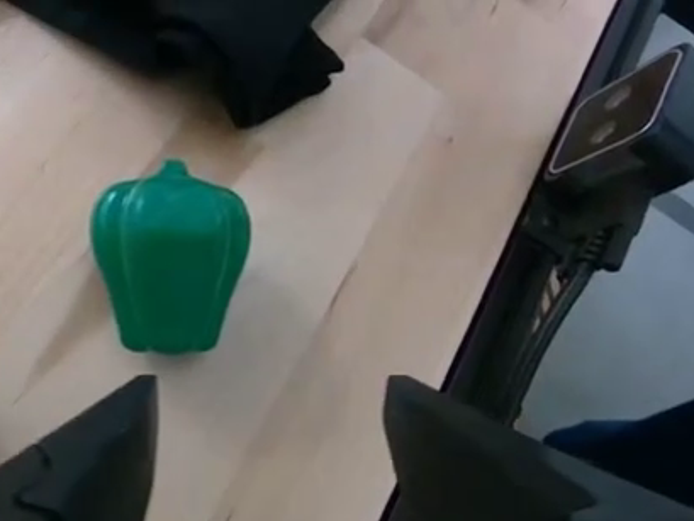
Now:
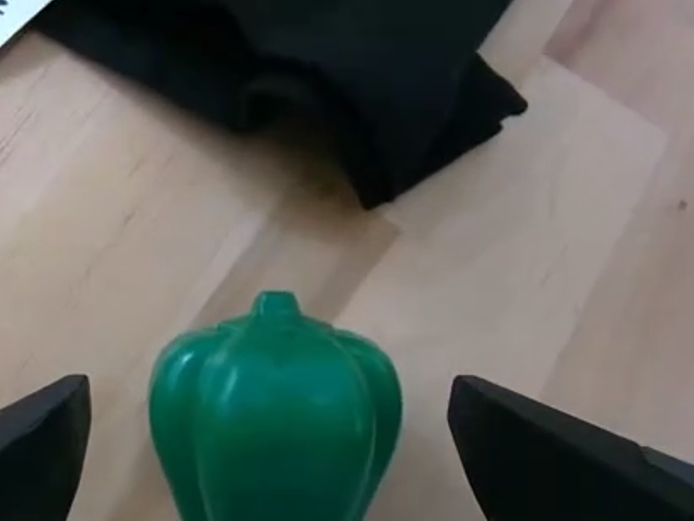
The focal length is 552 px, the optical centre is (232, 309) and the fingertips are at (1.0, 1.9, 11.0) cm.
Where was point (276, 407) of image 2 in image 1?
[169, 217]
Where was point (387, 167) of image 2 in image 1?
[248, 97]
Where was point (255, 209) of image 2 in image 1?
[162, 129]
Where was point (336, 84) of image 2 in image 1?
[211, 36]
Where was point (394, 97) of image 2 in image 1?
[248, 47]
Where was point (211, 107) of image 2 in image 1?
[130, 54]
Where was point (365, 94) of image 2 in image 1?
[229, 43]
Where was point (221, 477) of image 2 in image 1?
[137, 261]
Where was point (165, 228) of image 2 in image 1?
[99, 138]
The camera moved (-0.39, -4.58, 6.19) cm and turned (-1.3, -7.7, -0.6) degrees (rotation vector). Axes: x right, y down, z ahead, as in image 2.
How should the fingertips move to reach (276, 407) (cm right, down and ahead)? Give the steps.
Match in image 1: (169, 217)
Lens distortion: small
Without the rotation = (169, 217) rotated by (1.3, 7.7, 0.6) degrees = (244, 204)
Disparity in y = 204 − 407 = -203 px
Pixels from centre = 204 − 309 = -105 px
Depth = (focal length × move down − pixels from centre × move ahead) ÷ disparity = (552 × (-4.58) − (-105) × 6.19) ÷ (-203) = (-2528.16 − (-649.95)) ÷ (-203) = -1878.21 ÷ (-203) = 9.3 cm
Right of the camera = (x − centre x) × depth ÷ focal length = (276 − 232) × 9.3 ÷ 552 = 0.7 cm
Down from the camera = (y − centre y) × depth ÷ focal length = (407 − 309) × 9.3 ÷ 552 = 1.7 cm
From the fingertips = (right, down, depth) − fingertips = (0.7, 1.7, 9.3) − (1.0, 1.9, 11.0) = (-0.3, -0.2, -1.7) cm
If I closed now, would that point be between the fingertips? yes
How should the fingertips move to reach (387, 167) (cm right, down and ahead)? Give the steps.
Match in image 1: (248, 97)
Lens distortion: small
Without the rotation = (248, 97) rotated by (1.3, 7.7, 0.6) degrees = (326, 80)
Disparity in y = 80 − 167 = -87 px
Pixels from centre = 80 − 309 = -229 px
Depth = (focal length × move down − pixels from centre × move ahead) ÷ disparity = (552 × (-4.58) − (-229) × 6.19) ÷ (-87) = (-2528.16 − (-1417.51)) ÷ (-87) = -1110.65 ÷ (-87) = 12.8 cm
Right of the camera = (x − centre x) × depth ÷ focal length = (387 − 232) × 12.8 ÷ 552 = 3.6 cm
Down from the camera = (y − centre y) × depth ÷ focal length = (167 − 309) × 12.8 ÷ 552 = -3.3 cm
From the fingertips = (right, down, depth) − fingertips = (3.6, -3.3, 12.8) − (1.0, 1.9, 11.0) = (2.6, -5.2, 1.8) cm
If I closed now, would that point be between the fingertips? no
